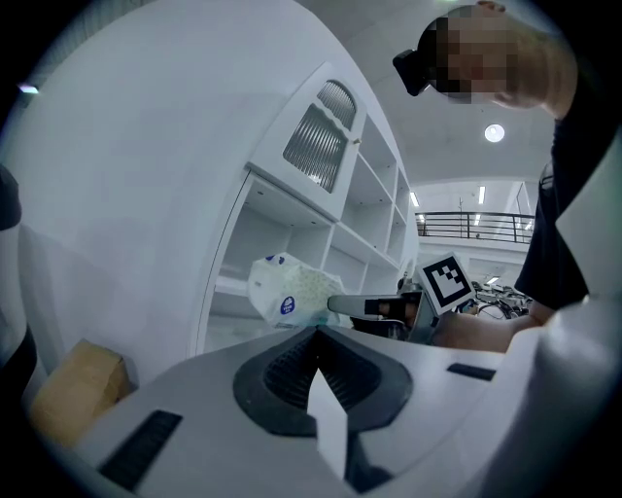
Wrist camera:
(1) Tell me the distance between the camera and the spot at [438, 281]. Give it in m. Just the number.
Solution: 0.140
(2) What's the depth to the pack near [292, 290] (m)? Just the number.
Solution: 0.173
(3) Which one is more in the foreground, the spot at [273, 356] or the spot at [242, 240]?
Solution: spot at [273, 356]
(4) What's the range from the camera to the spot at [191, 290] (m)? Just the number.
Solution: 0.228
